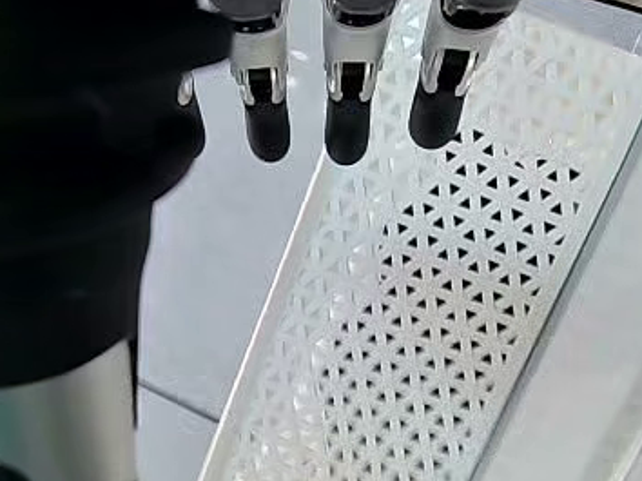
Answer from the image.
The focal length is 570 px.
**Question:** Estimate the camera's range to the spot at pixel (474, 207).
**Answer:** about 12.2 inches

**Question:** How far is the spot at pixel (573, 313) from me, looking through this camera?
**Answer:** about 10.9 inches

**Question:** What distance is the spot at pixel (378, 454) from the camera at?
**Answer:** about 12.9 inches

